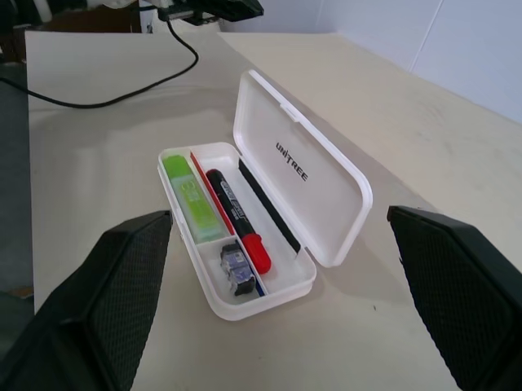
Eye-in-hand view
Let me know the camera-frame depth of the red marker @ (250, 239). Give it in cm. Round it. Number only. 26
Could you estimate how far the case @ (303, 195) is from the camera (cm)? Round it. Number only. 27
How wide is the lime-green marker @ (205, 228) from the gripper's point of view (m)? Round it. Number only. 0.02
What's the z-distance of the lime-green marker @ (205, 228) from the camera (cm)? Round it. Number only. 27
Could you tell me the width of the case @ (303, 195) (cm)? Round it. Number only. 14
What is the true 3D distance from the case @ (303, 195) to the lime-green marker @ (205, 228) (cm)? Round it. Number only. 9
